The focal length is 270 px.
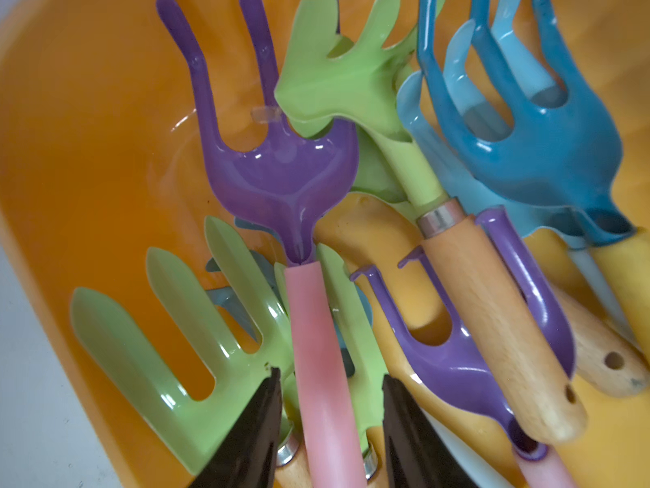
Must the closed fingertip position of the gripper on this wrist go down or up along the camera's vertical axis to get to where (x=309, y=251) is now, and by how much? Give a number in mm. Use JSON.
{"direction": "up", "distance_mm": 46}

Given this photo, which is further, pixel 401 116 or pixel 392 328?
pixel 392 328

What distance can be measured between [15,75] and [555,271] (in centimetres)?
23.8

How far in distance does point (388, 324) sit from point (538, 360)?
6.5 centimetres

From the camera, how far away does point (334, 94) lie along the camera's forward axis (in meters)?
0.112

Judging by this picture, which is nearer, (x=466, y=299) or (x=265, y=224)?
(x=466, y=299)

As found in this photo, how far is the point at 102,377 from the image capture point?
108mm

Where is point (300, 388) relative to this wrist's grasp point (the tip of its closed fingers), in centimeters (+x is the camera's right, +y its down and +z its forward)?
(-1.1, 0.5, 1.5)

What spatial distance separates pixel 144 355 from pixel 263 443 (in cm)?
7.1

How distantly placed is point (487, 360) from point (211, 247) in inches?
5.49

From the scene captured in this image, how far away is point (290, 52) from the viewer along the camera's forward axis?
97 mm

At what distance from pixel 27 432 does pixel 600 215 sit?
1.238 feet

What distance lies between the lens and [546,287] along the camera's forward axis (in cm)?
10.5

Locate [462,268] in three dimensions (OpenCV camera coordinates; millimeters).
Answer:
(52, 9, 103)

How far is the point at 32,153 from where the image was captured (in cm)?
11.0

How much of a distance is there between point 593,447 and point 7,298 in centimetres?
37.6

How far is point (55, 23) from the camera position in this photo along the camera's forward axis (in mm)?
95

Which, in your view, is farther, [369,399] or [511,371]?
[369,399]

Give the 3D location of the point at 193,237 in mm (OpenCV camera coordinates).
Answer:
(-78, -4, 164)

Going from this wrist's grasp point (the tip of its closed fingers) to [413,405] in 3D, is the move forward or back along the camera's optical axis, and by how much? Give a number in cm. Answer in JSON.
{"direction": "back", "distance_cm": 1.7}

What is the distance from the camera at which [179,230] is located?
0.162 meters

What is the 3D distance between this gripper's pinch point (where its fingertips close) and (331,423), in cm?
1.9

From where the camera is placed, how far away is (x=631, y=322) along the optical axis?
103 mm

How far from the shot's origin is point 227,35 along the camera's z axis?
125 mm

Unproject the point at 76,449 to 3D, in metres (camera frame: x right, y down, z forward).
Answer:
(-0.181, 0.140, 0.202)
